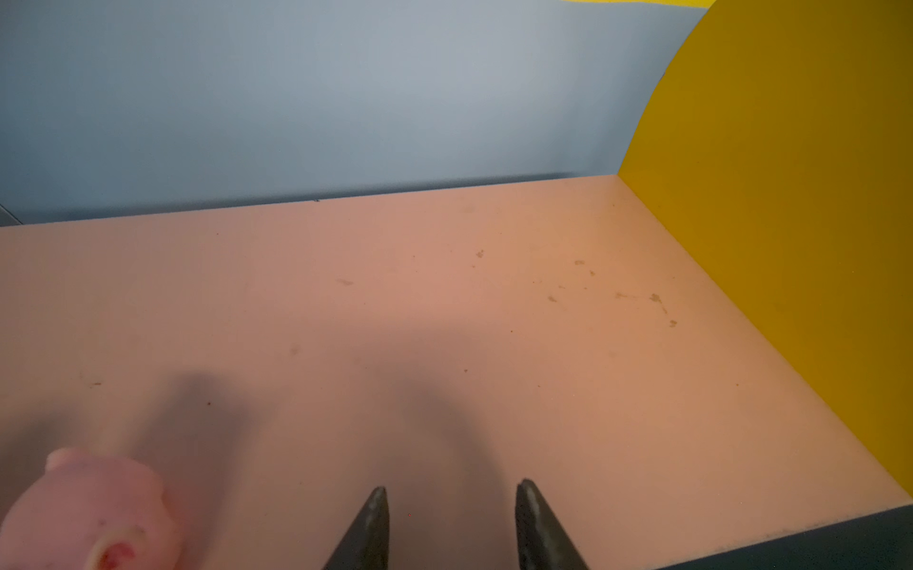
Compute the lateral displacement of the small pink soft-plastic pig at x=90, y=519 from the center of the fingertips. [inches] A rough figure will do. Return JSON. Count left as positive.
=> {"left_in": 4}
From the camera, how far is the small pink soft-plastic pig at x=90, y=519, in inches? A rough figure will do. Return JSON.
=> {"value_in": 3}
